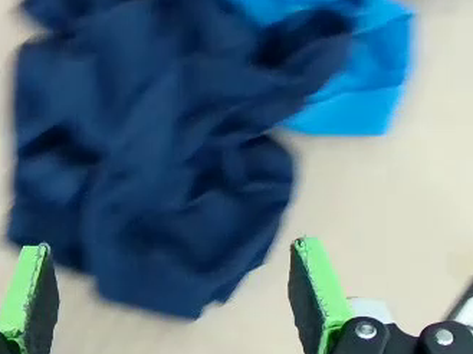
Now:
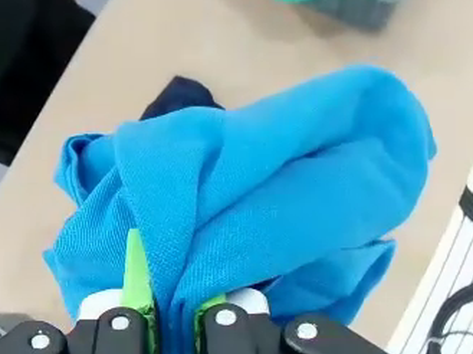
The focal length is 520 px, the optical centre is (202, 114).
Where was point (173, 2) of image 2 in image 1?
out of view
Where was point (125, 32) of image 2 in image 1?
out of view
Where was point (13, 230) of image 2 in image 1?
out of view
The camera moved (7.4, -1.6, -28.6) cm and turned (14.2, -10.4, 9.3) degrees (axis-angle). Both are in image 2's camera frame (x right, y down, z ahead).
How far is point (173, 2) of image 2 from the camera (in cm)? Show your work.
In image 1: out of view, so can't triangulate
Depth ≈ 77.7 cm
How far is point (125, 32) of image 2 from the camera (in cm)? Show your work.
In image 1: out of view, so can't triangulate
Depth ≈ 77.7 cm
